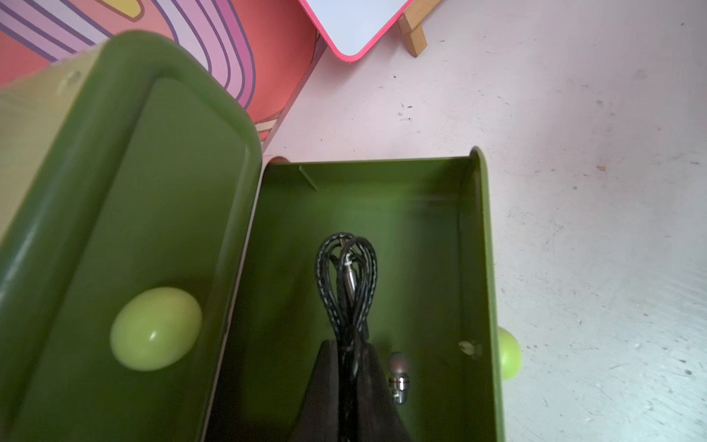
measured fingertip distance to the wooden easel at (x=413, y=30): 34.2 centimeters
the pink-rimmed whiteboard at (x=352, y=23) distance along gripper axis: 26.8 centimeters
